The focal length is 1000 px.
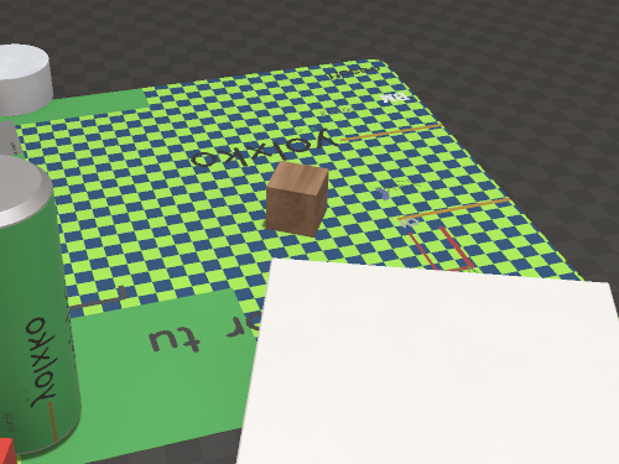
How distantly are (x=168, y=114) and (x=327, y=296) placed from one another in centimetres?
26.0

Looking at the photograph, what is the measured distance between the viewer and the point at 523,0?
3.008 feet

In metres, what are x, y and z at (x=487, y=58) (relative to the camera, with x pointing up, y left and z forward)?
(0.141, -0.145, 0.815)

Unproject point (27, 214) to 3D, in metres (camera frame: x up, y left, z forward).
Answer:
(0.007, 0.110, 0.390)

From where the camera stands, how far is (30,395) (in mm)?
436

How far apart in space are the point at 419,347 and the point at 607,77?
398 mm

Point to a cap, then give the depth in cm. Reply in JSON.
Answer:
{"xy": [10, 79], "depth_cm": 69.5}

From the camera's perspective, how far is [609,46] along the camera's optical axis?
843 mm

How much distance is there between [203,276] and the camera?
57.1 centimetres

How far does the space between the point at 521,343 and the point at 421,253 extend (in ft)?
0.38

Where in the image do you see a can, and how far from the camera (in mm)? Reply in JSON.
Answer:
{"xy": [4, 297], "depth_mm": 402}

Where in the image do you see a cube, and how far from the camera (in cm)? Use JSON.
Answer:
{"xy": [296, 198], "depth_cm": 59.3}

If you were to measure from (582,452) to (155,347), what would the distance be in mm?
219

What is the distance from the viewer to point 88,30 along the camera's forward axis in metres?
0.83

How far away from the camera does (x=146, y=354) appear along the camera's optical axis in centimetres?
51.7

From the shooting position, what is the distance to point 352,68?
792 millimetres

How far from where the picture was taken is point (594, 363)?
48.6 cm
